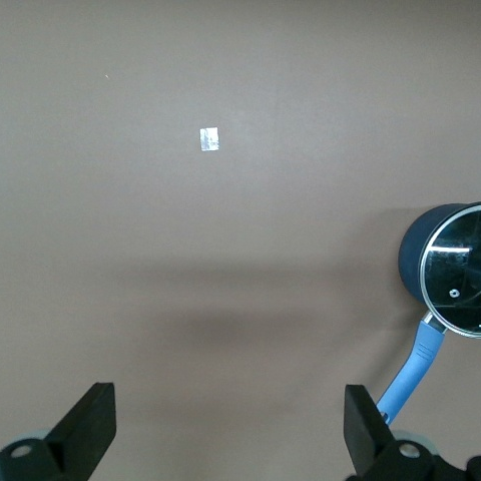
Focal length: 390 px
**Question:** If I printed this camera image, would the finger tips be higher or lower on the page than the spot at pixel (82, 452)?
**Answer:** In the camera image, the finger tips appear higher than the spot at pixel (82, 452).

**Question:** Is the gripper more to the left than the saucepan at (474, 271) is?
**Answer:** Yes.

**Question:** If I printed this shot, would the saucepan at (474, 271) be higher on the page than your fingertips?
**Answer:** Yes.

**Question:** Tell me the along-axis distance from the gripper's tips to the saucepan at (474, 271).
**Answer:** The saucepan at (474, 271): 30.4 centimetres.

